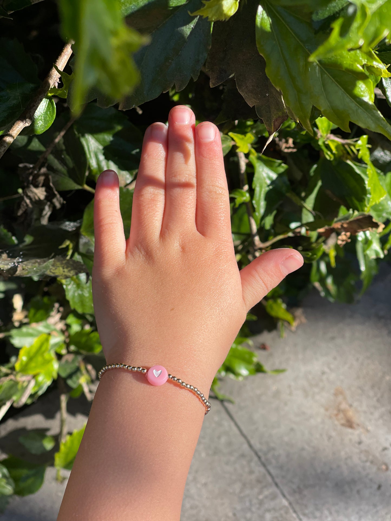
measured depth of the beaded bracelet at (158, 379) = 22.4 centimeters
the beaded bracelet at (158, 379) longest visible dimension = 4.4 centimeters
